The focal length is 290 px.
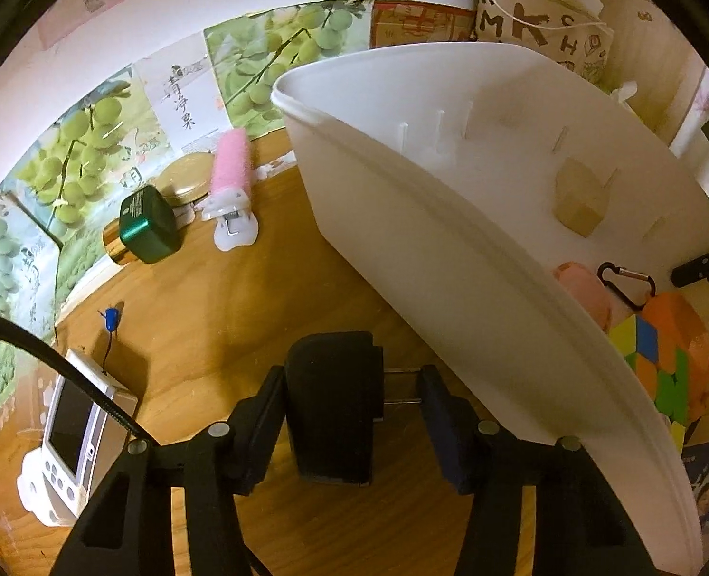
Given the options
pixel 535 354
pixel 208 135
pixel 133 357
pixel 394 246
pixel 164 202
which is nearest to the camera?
pixel 535 354

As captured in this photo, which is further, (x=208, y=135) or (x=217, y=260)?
(x=208, y=135)

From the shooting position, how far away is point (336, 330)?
13.4cm

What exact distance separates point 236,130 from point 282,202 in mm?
76

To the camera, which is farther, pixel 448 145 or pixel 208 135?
pixel 208 135

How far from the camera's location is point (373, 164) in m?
0.068

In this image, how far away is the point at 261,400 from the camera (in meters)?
0.088

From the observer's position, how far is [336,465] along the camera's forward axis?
0.087 metres

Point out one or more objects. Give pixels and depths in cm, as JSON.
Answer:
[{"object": "gold tin", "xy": [184, 177], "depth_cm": 16.8}, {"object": "pink roller", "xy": [231, 170], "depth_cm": 15.5}, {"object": "black clip-like holder", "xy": [334, 403], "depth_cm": 9.6}, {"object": "wooden worktop", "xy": [236, 284], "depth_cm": 14.6}, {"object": "green-capped bottle", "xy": [146, 230], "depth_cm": 12.9}]

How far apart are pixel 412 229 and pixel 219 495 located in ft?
0.265

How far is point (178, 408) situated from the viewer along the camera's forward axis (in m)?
0.115

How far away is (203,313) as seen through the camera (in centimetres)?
13.9

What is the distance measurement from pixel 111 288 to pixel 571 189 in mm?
318

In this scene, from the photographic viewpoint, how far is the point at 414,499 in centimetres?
9.8

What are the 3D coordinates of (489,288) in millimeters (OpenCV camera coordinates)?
(31, 0, 62)

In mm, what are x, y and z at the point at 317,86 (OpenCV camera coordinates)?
(-15, -86, 102)

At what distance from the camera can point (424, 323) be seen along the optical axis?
11.4 cm

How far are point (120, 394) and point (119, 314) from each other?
6.3 cm
